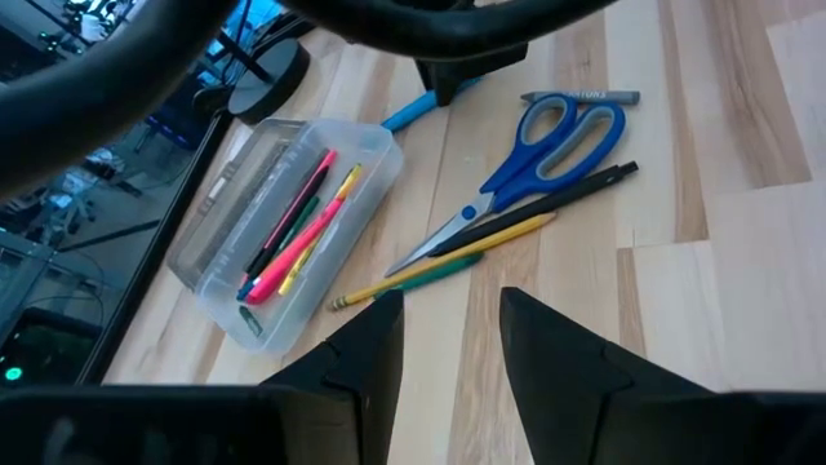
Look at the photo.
Q1. Pulling the black pen at 609,176 to centre it in the picture: is the leading edge its left or right side?
A1. Left

Q2. From the camera's view, which way should the black pen at 609,176 be slid if it is meant to get closer to the green pen at 466,262 sideways: right or left?
A2. Left

Q3. If the green pen at 466,262 and the green pencil at 297,226 swapped places, would the green pen at 466,262 look smaller to the camera afterward?
A3. Yes

Q4. Starting at the camera, which would the arm touch after the shorter straight move, the yellow pencil at 529,225 or the green pencil at 297,226?
A4. The yellow pencil

Q5. If I put my fingers on the right side of the green pencil at 297,226, from the camera's view, are they between the green pencil at 297,226 and the green pen at 466,262?
A5. Yes

